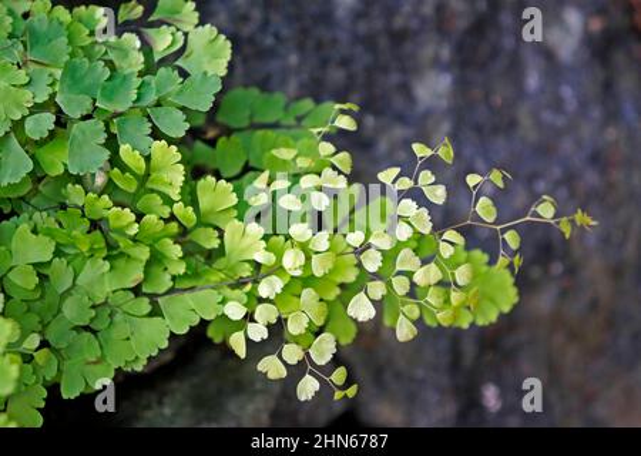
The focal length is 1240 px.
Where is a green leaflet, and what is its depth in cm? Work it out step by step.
Location: (190, 308)
Opposite edges: (165, 315), (220, 299)
Apparent span = √((220 - 165)² + (315 - 299)²) = 57 px
Actual span ≈ 1.5 cm
Depth = focal length × actual span / apparent span = 1240 × 1.5 / 57 = 32.6 cm
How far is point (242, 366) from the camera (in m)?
0.417
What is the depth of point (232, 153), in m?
0.359
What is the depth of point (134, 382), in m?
0.404
